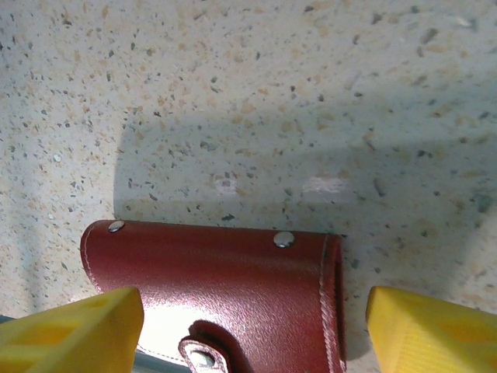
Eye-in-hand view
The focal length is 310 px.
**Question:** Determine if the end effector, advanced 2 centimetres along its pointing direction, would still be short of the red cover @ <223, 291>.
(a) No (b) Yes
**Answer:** (a) No

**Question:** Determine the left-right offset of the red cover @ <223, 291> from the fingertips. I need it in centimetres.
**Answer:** left 1.0 centimetres

